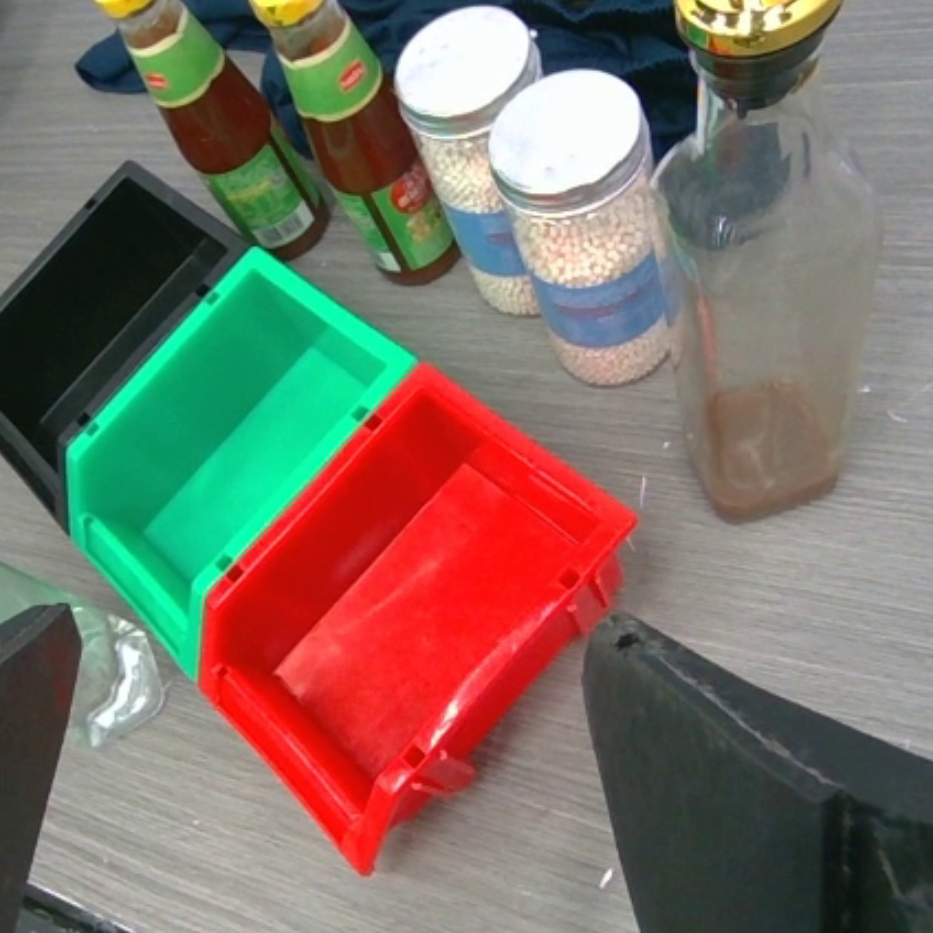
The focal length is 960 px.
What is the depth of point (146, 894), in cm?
45.9
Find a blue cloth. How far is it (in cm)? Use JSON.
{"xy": [615, 36], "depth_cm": 48.5}
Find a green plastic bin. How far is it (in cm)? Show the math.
Position in the image: (232, 416)
Endpoints: (114, 584), (321, 293)
Apparent span = sqrt((321 - 114)^2 + (584 - 293)^2) = 357 px
True span: about 17.9 cm
Depth = focal length * true span / apparent span = 960 * 17.9 / 357 = 48.1 cm
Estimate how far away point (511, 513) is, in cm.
45.6
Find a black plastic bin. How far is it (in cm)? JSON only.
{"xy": [62, 337], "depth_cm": 57.4}
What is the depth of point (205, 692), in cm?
44.4
